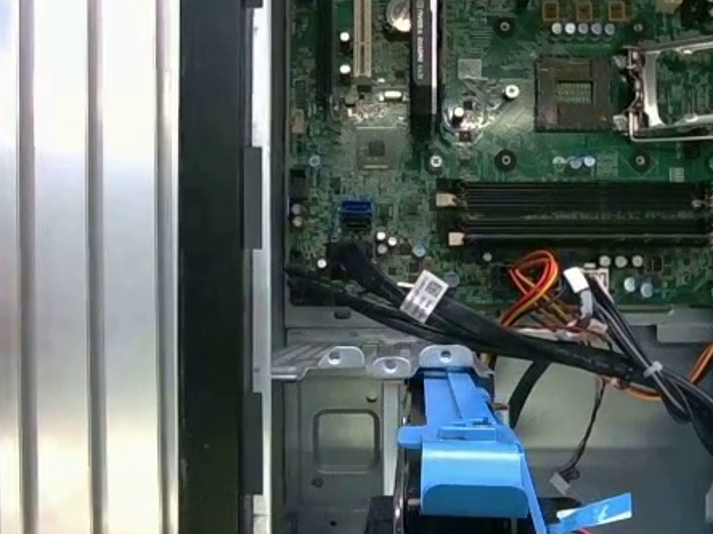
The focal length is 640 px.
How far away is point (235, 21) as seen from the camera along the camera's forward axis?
199mm

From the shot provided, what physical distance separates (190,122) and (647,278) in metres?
0.26

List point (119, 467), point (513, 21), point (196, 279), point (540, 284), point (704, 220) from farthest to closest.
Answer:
point (119, 467) → point (513, 21) → point (704, 220) → point (540, 284) → point (196, 279)

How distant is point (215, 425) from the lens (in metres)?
0.20

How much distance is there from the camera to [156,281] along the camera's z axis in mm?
378

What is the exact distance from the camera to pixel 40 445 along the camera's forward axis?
14.94 inches

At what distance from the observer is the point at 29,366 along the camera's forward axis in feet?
1.25

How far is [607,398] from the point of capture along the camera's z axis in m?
0.35

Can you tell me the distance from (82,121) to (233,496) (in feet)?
0.90

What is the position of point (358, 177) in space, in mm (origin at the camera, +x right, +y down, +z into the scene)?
(2, -49, 353)

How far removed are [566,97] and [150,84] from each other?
0.783ft

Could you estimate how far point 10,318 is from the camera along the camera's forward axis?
38.4 centimetres

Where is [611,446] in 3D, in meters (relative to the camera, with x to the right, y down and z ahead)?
(0.147, 0.104, 0.354)

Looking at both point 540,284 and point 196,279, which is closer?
point 196,279

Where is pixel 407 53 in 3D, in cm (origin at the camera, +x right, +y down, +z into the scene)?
(2.8, -11.8, 35.2)

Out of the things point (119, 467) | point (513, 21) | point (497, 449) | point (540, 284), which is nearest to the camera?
point (497, 449)

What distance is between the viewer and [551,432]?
0.36m

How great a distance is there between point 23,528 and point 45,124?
0.23m

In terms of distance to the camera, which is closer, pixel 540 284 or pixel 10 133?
pixel 540 284

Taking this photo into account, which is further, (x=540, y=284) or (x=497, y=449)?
(x=540, y=284)

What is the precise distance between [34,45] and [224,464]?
1.009 feet

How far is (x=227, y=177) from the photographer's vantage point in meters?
0.20

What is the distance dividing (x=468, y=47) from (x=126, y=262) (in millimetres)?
230
